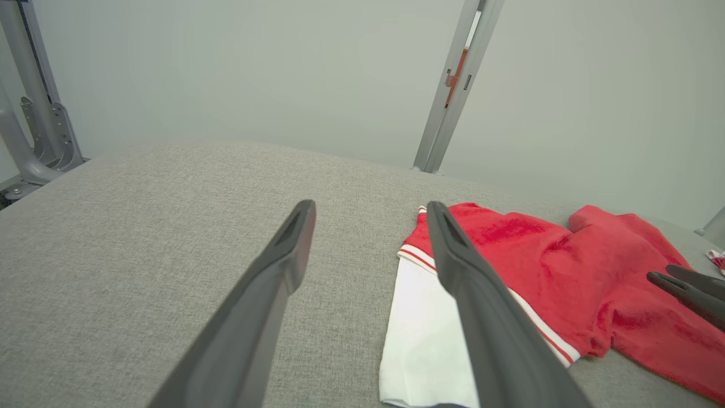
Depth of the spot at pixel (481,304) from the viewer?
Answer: 66 millimetres
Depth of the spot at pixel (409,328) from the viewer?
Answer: 206 millimetres
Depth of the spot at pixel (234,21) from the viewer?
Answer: 606 millimetres
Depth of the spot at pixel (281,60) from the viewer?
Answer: 648 millimetres
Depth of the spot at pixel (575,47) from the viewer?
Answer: 607 millimetres
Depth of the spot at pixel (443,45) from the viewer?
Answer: 620 millimetres
